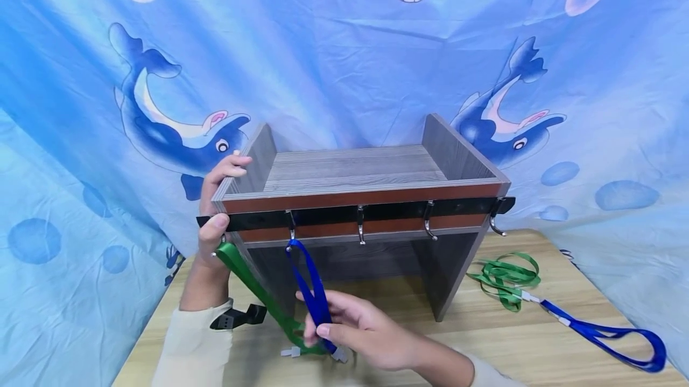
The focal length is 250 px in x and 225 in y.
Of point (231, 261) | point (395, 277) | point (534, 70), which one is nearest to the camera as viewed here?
point (231, 261)

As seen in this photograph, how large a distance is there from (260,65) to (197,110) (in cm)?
14.3

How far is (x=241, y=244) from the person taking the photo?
0.305 meters

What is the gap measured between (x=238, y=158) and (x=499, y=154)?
52.0cm

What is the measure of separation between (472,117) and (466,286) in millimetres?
420

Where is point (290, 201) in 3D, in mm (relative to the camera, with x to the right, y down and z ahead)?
(-64, 9, 266)

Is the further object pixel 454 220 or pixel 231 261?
pixel 454 220

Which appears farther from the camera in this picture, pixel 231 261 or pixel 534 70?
pixel 534 70

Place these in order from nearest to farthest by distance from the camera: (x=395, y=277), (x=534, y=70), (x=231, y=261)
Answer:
(x=231, y=261), (x=534, y=70), (x=395, y=277)

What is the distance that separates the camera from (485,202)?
12.58 inches

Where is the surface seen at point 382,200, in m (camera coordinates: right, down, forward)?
(0.035, 0.010, 0.275)

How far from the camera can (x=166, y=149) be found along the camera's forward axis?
469 mm

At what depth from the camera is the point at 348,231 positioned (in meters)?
0.317

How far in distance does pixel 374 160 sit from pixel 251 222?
0.272 metres

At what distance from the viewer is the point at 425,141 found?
502mm

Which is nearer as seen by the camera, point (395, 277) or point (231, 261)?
point (231, 261)

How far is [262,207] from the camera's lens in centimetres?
26.7

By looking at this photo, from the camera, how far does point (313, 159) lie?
0.488m

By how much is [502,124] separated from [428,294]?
0.431 meters

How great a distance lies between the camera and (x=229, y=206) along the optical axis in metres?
0.265

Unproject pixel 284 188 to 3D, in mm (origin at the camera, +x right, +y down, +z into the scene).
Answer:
(-104, -9, 399)

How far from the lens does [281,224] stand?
28.3 centimetres

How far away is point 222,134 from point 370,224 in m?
0.350
